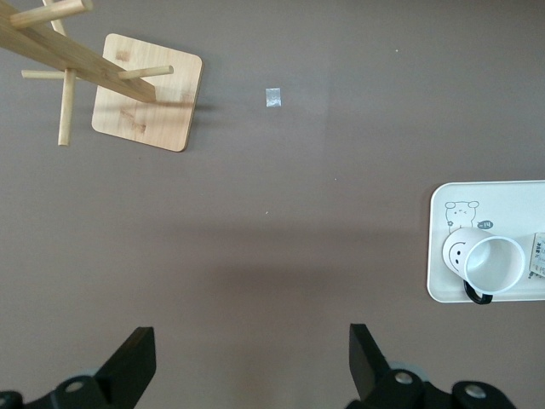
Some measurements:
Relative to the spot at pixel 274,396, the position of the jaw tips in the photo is higher.
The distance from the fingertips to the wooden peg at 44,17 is 11 in.
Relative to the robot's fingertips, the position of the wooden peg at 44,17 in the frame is higher.
